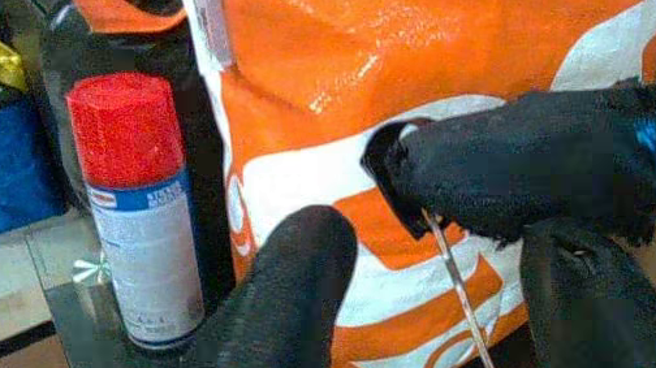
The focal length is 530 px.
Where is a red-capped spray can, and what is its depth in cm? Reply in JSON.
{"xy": [125, 124], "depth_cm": 29.5}
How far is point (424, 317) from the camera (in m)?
0.324
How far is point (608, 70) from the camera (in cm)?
30.7
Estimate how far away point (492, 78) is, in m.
0.266
